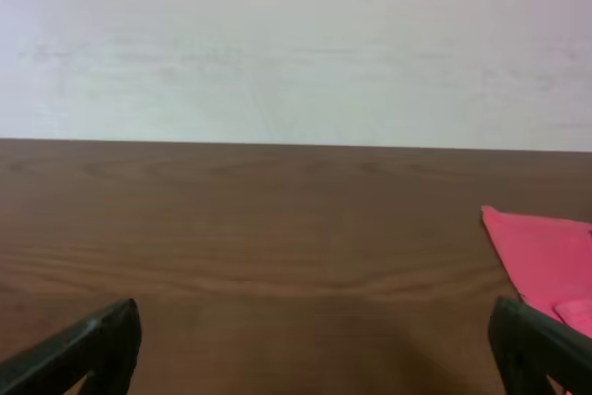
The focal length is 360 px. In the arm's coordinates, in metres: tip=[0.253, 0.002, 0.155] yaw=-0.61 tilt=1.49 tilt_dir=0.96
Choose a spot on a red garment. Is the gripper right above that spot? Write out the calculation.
Red garment: at (585, 272)
Going straight down, the gripper lands: below the picture
Error right in the picture ≈ 0.267 m
Error up in the picture ≈ 0.200 m
Picture right, in the arm's axes = (cos(yaw), sin(yaw)) = (cos(-0.61), sin(-0.61)) = (0.820, -0.573)
Picture up, in the arm's axes = (-sin(yaw), cos(yaw)) = (0.573, 0.820)
Move = error right × picture right + error up × picture up = 0.267 × (0.820, -0.573) + 0.200 × (0.573, 0.820) = (0.334, 0.011) m
Goal = tip + move = (0.253, 0.002) + (0.334, 0.011) = (0.587, 0.013) m
Length of the move = √(0.334² + 0.011²) = 0.334 m
Lined up (within 0.02 m)? 0.334 ≥ 0.02, so no
